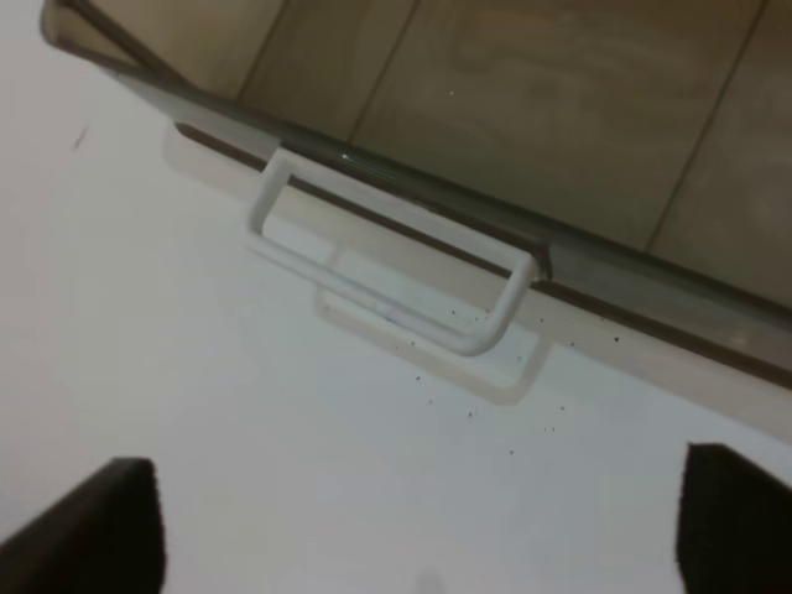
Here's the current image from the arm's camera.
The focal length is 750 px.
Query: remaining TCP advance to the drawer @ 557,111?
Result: 213mm
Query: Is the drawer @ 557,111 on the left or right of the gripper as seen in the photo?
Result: right
